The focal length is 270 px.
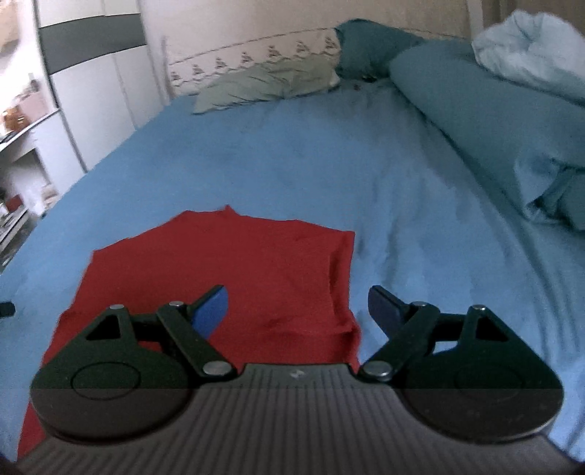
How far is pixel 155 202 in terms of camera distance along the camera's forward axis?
568 mm

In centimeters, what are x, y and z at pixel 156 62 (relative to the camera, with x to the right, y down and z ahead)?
(-91.0, -108.5, 133.3)

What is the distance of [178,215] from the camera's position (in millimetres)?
495

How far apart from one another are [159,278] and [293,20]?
139.2 centimetres

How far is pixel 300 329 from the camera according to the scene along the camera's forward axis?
0.289m

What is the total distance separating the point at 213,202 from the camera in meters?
0.525

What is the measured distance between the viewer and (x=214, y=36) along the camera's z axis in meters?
1.182

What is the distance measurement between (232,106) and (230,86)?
96 mm

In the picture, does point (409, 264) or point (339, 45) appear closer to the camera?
point (409, 264)

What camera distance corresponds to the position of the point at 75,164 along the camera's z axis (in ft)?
2.818

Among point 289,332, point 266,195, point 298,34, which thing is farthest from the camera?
point 298,34

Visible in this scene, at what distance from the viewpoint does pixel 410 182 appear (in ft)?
1.566

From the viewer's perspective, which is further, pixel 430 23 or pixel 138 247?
pixel 430 23

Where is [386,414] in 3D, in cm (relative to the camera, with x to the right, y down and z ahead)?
(1.7, 3.6, 4.2)

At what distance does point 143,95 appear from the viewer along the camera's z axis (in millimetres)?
1324

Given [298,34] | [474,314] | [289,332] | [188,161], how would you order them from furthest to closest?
1. [298,34]
2. [188,161]
3. [289,332]
4. [474,314]

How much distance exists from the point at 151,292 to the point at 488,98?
0.698 m

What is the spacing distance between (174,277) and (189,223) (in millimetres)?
127

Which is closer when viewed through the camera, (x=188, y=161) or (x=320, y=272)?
(x=320, y=272)

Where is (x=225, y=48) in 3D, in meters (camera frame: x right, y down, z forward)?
(-0.396, -0.998, 1.208)

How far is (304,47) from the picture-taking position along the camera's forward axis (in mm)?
1175

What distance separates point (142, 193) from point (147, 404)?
27.43 inches

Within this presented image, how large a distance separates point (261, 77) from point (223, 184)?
0.745 m
